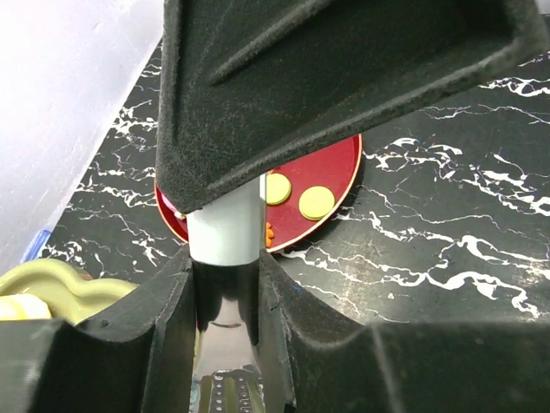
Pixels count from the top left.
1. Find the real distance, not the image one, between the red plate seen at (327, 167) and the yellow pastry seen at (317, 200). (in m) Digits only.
0.053
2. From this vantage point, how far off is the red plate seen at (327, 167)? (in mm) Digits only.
496
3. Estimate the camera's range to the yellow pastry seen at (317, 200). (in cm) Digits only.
47.4
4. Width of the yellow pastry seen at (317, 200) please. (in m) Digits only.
0.046
